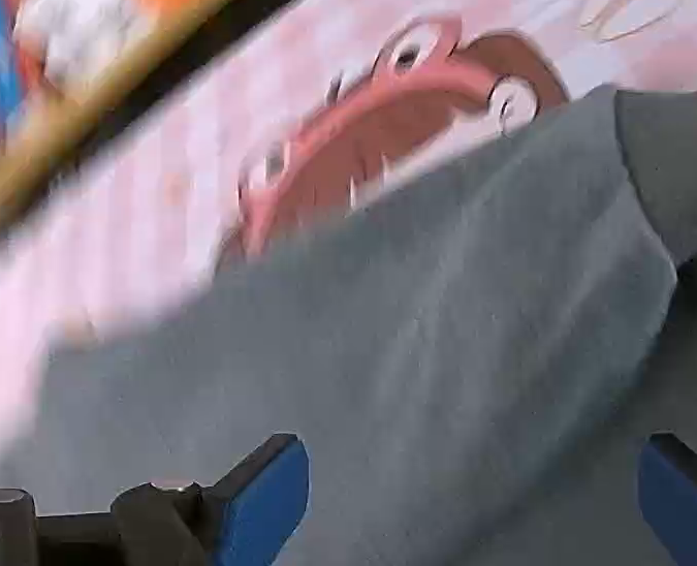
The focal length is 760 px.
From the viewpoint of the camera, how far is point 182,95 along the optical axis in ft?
1.68

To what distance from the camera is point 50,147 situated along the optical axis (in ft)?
2.02

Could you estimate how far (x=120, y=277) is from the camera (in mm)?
444

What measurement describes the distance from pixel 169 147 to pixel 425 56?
0.20m

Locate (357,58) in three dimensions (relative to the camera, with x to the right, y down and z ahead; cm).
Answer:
(0.3, -11.8, 39.6)

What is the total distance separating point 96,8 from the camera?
19.39 inches

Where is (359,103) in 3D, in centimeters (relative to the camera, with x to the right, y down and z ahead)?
(0.5, -8.8, 37.4)

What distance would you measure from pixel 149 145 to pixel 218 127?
76mm

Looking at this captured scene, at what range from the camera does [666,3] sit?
0.919 feet

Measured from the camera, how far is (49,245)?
538 millimetres

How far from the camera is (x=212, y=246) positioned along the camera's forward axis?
39.5 cm

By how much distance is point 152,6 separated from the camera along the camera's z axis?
49.9 centimetres

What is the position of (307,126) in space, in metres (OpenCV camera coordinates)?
(-0.022, -0.080, 0.392)

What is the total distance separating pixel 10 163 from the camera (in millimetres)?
569
